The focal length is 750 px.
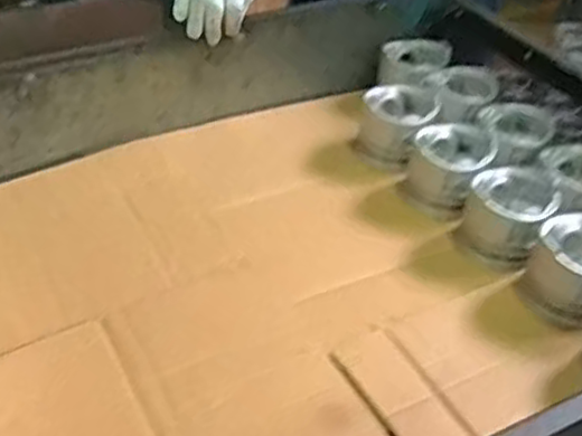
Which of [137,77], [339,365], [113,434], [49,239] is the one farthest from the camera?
[137,77]

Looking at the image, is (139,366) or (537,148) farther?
(537,148)

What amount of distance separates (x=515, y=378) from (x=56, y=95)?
0.668 metres

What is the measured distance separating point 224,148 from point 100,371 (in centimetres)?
41.7

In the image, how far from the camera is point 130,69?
1021mm

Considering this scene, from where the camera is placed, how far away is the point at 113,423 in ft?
2.347

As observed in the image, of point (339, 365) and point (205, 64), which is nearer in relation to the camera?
point (339, 365)

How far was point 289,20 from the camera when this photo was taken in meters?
1.119

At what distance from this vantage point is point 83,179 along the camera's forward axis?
101.3 cm

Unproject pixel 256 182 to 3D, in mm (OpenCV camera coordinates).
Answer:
(-46, -47, 1015)

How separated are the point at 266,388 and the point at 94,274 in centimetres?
26.8

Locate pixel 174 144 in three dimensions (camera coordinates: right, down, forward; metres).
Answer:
(-0.169, -0.106, 1.087)

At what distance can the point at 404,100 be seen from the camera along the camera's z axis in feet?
3.568

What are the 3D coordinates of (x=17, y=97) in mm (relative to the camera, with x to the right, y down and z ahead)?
(-355, -156, 975)

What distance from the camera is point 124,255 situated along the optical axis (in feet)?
2.946

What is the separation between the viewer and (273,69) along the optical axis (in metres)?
1.145

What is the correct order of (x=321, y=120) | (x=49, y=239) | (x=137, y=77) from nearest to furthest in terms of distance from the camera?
1. (x=49, y=239)
2. (x=137, y=77)
3. (x=321, y=120)

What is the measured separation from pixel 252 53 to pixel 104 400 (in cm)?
58.1

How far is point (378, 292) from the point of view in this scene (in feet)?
2.851

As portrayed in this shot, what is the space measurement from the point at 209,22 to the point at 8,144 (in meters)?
0.316

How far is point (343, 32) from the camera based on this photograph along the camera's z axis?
1.170m

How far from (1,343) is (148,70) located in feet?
1.418
